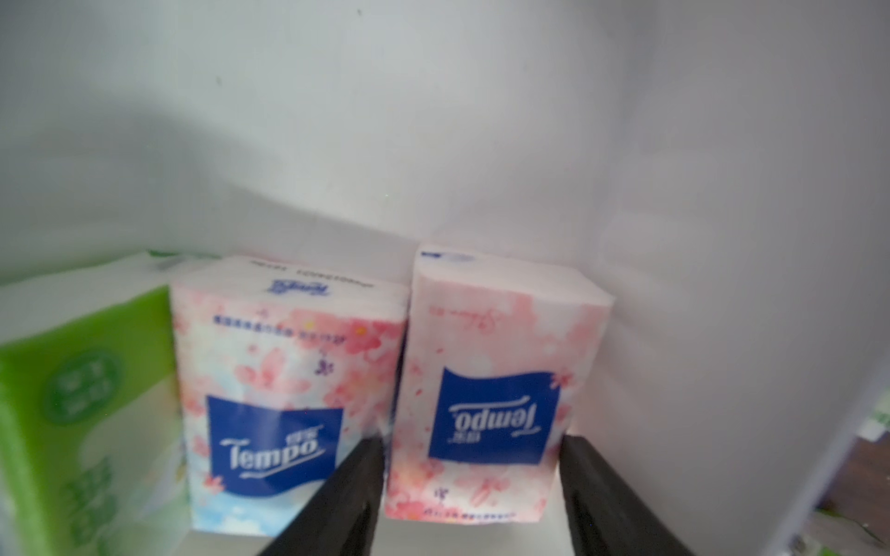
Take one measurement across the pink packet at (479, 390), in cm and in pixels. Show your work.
True span ≈ 4.7 cm
Edges: (401, 380), (571, 402)
Span in the image = √((571 - 401)² + (402 - 380)²) = 171 px
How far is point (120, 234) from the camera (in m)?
0.090
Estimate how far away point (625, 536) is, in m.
0.060
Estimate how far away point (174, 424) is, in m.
0.076
